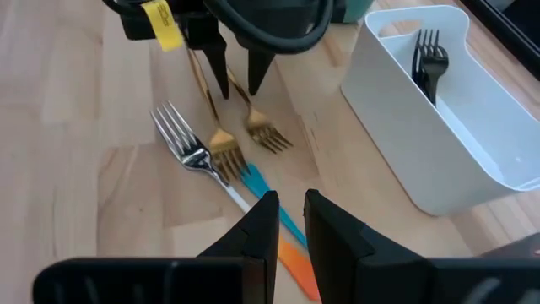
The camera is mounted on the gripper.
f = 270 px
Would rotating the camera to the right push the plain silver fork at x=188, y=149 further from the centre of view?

yes

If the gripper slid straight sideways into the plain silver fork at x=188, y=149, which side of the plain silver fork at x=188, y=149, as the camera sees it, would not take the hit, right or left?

left

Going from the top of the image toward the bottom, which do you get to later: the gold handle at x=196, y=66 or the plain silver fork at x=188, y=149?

the plain silver fork

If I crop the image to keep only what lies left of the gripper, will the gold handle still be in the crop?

yes

